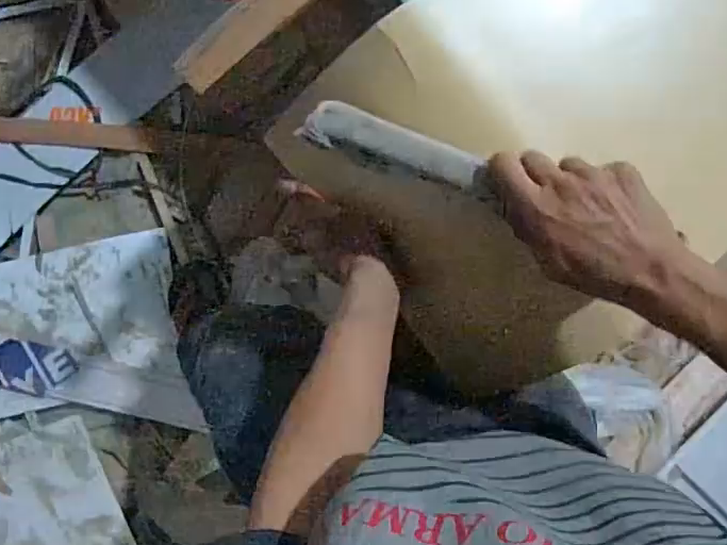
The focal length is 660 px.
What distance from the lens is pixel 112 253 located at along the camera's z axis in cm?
122.6

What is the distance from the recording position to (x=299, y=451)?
1.319 ft

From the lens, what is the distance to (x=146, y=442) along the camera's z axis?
49.82 inches

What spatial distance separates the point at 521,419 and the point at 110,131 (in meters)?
0.982

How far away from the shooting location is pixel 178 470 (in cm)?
126.4

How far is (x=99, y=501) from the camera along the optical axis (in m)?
1.227

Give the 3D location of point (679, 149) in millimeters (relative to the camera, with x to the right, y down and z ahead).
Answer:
(1014, -450, 1965)

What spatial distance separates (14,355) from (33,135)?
42.9 centimetres

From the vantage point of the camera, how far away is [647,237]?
378 mm

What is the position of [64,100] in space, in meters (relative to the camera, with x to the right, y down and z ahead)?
(-0.591, -0.367, 1.186)

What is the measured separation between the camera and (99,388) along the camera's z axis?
4.012 feet

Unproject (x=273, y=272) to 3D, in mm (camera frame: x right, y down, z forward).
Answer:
(-176, -3, 1284)

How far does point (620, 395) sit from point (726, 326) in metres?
1.241

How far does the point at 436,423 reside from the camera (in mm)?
555

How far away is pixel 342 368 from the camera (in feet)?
1.463
